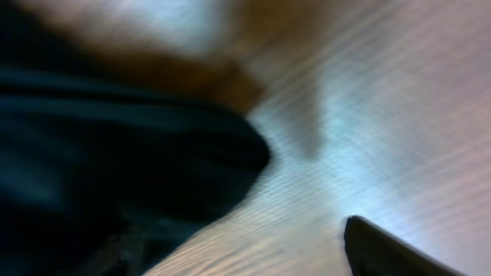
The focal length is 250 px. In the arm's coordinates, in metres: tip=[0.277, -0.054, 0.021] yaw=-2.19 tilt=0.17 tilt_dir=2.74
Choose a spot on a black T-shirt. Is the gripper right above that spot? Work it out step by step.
Black T-shirt: at (115, 146)
Going straight down, the gripper lands at: (241, 180)
Error right in the picture ≈ -0.053 m
Error up in the picture ≈ 0.021 m
Picture right, in the arm's axes = (cos(yaw), sin(yaw)) = (cos(-2.19), sin(-2.19)) = (-0.580, -0.814)
Picture up, in the arm's axes = (-sin(yaw), cos(yaw)) = (0.814, -0.580)
Move = error right × picture right + error up × picture up = -0.053 × (-0.580, -0.814) + 0.021 × (0.814, -0.580) = (0.048, 0.031) m
New position = tip + move = (0.277, -0.054) + (0.048, 0.031) = (0.325, -0.023) m
Length of the move = √(0.048² + 0.031²) = 0.057 m
Lined up (within 0.02 m)? 0.057 ≥ 0.02, so no
